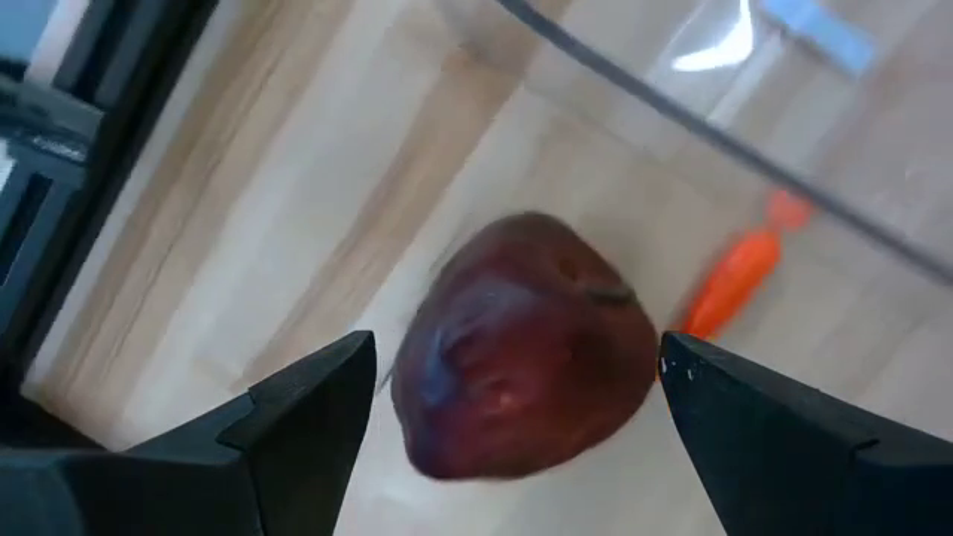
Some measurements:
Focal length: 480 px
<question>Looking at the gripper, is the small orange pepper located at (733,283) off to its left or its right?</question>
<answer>right</answer>
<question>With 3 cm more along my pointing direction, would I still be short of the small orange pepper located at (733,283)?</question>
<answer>yes</answer>
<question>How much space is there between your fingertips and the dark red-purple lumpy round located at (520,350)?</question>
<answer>0.6 cm</answer>
